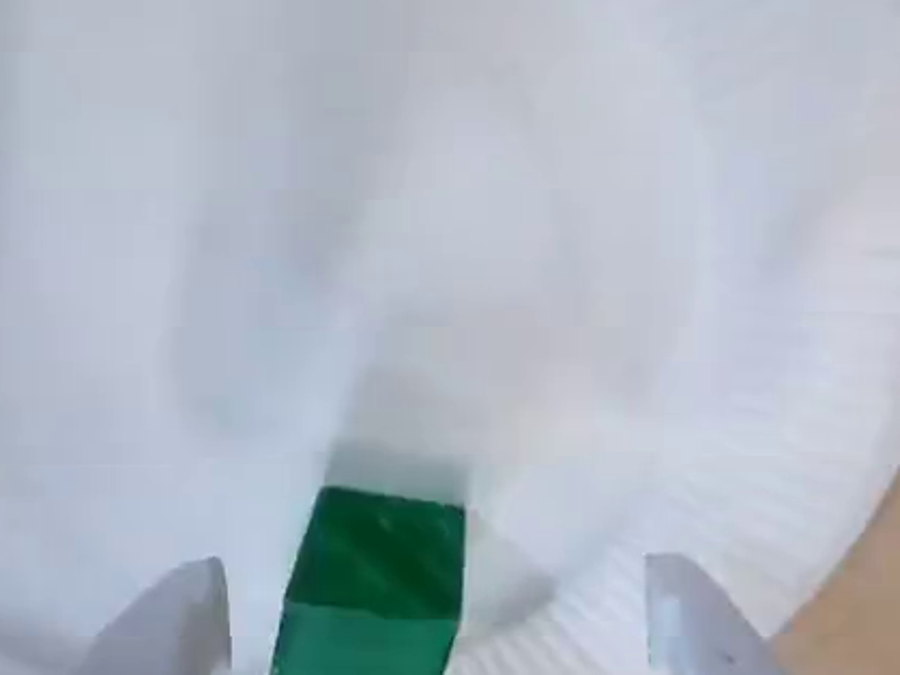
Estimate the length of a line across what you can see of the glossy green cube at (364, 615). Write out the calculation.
True size ~ 2.4 cm
Opposite edges: (284, 600), (455, 632)
Size in the image = sqrt((455 - 284)**2 + (632 - 600)**2) = 174 px
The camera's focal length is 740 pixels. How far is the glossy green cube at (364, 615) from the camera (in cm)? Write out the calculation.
Distance from the camera = focal length * true size / size in the image = 740 * 2.4 / 174 = 10.2 cm
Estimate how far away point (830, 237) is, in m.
0.11
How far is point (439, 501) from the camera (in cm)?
11.8
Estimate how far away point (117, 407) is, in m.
0.11
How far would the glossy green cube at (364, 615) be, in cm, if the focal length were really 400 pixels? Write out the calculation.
Distance from the camera = focal length * true size / size in the image = 400 * 2.4 / 174 = 5.5 cm
